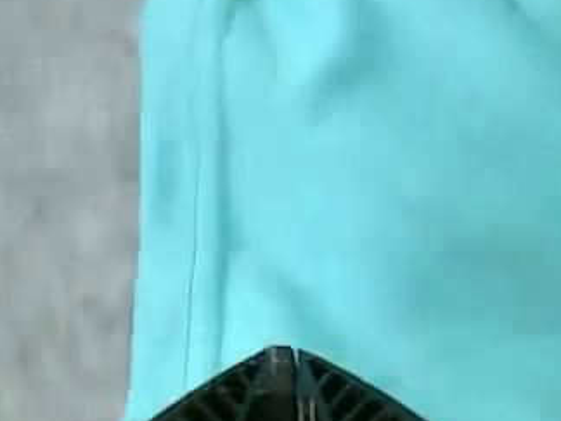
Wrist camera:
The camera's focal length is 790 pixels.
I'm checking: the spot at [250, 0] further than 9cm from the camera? yes
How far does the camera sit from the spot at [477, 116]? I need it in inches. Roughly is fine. The spot at [477, 116] sits about 7in away.
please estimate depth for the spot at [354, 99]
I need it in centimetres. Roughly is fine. The depth is 19cm.
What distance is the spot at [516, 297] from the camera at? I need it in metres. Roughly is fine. 0.18m.
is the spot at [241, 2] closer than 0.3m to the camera yes
